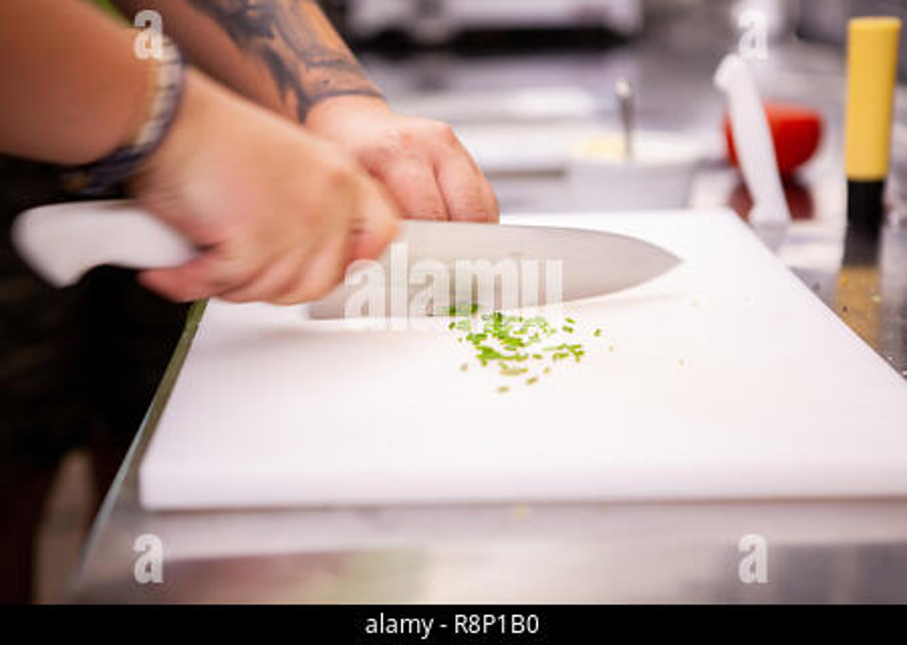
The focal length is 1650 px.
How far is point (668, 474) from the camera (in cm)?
70.9
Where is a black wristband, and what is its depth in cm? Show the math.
Pixel: (146, 138)
Opposite edges: (87, 196), (184, 65)
Span in the image = sqrt((184 - 87)^2 + (196 - 65)^2) = 163 px
Physical span ≈ 7.3 cm
Distance from the camera = focal length * physical span / span in the image = 1650 * 7.3 / 163 = 73.9 cm
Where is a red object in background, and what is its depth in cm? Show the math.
Pixel: (787, 136)
Opposite edges: (728, 144), (821, 130)
Span in the image = sqrt((821 - 728)^2 + (144 - 130)^2) = 94 px
Physical span ≈ 7.0 cm
Distance from the camera = focal length * physical span / span in the image = 1650 * 7.0 / 94 = 122.9 cm
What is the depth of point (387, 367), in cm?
81.6
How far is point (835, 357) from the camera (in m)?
0.815
